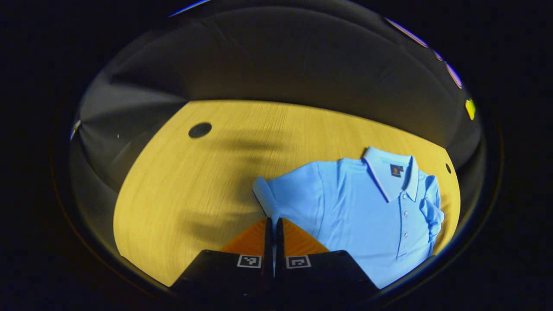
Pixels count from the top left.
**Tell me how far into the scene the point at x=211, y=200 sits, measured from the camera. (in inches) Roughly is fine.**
6 inches.

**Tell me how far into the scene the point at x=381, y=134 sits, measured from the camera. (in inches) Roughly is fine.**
10 inches.

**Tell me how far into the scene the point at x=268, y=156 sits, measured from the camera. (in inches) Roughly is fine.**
8 inches.

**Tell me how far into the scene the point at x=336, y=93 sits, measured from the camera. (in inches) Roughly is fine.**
10 inches.

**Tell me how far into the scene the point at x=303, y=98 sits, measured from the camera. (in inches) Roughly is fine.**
11 inches.

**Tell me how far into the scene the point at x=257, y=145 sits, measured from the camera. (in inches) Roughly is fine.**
9 inches.

